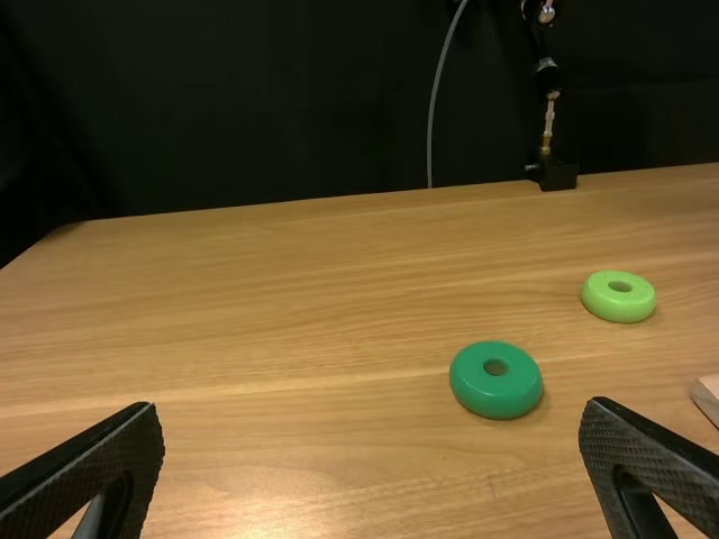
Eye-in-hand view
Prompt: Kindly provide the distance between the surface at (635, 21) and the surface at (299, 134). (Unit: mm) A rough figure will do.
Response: Straight line: 511 mm.

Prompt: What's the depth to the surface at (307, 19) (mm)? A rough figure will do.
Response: Somewhere near 586 mm.

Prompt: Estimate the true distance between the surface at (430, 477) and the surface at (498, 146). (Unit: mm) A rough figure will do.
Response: approx 563 mm

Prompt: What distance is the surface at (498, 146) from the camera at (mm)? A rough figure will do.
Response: 682 mm from the camera.

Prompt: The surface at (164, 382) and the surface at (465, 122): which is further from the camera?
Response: The surface at (465, 122), it's more distant.

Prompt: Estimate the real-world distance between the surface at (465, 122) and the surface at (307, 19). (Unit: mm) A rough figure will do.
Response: Around 268 mm.

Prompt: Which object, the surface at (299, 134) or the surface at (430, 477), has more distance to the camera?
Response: That's the surface at (299, 134).

